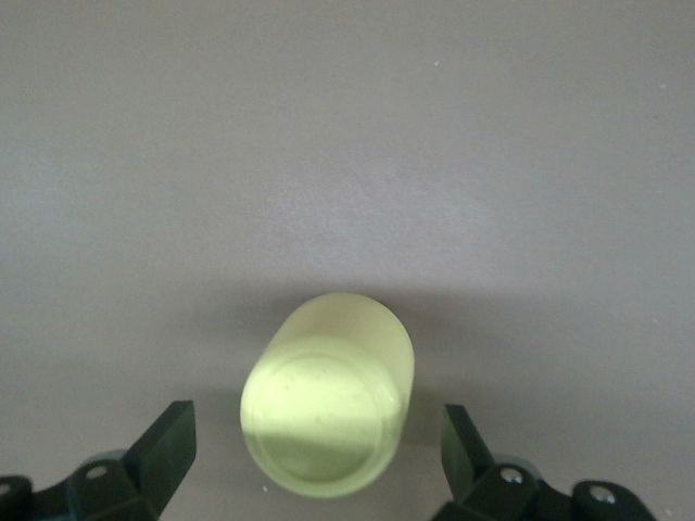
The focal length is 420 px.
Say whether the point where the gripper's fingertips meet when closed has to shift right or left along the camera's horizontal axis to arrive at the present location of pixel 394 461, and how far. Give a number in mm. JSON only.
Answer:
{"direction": "right", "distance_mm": 34}

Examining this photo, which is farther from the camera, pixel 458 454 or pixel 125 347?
pixel 125 347

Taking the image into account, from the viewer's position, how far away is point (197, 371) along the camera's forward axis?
0.748 feet

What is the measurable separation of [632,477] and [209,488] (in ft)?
0.724

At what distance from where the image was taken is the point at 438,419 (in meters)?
0.218

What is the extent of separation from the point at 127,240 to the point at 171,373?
7.8cm

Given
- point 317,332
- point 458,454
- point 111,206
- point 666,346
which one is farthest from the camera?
point 111,206

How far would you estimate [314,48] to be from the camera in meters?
0.225

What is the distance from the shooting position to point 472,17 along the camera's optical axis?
218mm

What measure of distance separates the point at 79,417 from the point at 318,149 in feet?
0.654

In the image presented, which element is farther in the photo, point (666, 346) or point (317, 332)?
point (666, 346)

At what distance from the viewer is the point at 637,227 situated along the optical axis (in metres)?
0.211

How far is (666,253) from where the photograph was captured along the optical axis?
0.690ft

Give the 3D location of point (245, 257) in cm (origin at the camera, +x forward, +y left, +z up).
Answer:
(22.6, 5.6, 0.2)

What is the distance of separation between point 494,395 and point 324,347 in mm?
119

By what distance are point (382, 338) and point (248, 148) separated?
129mm

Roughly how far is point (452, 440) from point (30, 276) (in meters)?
0.242

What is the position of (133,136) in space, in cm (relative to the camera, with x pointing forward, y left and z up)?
(23.2, 12.1, 7.0)

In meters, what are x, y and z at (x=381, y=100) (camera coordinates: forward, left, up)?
(0.222, -0.017, 0.086)

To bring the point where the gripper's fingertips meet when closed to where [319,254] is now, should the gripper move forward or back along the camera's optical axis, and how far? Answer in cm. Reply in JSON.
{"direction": "forward", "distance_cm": 6.0}

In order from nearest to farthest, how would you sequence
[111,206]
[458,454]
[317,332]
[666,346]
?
[458,454], [317,332], [666,346], [111,206]

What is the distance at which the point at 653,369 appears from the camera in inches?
8.28

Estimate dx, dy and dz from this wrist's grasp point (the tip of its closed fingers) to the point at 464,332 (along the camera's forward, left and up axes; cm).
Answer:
(5.4, -7.0, 2.3)

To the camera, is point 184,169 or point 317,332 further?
point 184,169

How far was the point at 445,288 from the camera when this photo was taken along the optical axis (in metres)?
0.218

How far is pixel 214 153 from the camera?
22.8 centimetres

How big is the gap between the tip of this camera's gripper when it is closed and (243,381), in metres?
0.078
